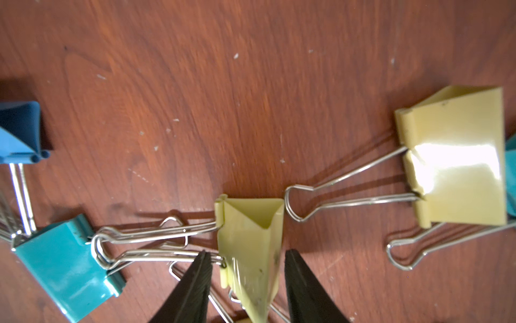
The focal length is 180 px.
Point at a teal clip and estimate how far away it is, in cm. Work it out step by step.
Position in the image: (54, 255)
Edge pixels: (45, 227), (95, 308)
Span in pixels = sqrt((95 - 45)**2 + (308 - 227)**2) = 95 px
Actual span ~ 5.0 cm
Distance from the camera = focal length * actual span / span in pixels = 180 * 5.0 / 95 = 9.5 cm
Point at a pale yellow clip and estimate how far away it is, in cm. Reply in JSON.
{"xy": [450, 129], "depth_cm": 6.8}
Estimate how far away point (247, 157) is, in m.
0.09
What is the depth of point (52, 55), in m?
0.08
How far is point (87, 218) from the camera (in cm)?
10.3
